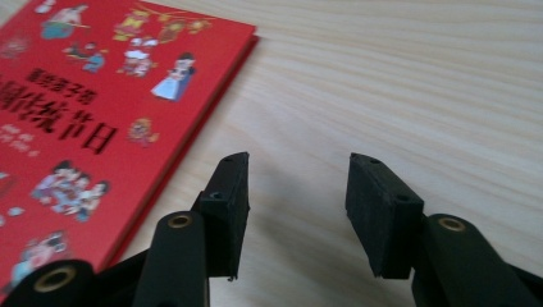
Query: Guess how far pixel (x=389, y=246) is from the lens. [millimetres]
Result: 68 millimetres
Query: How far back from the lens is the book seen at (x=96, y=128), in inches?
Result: 5.4 inches
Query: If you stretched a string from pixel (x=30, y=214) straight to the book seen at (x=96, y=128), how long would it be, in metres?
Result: 0.047 metres
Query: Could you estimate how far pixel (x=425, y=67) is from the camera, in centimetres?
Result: 13.6 centimetres
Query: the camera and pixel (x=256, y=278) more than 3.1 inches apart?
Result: Yes
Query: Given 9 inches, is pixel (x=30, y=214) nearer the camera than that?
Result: Yes
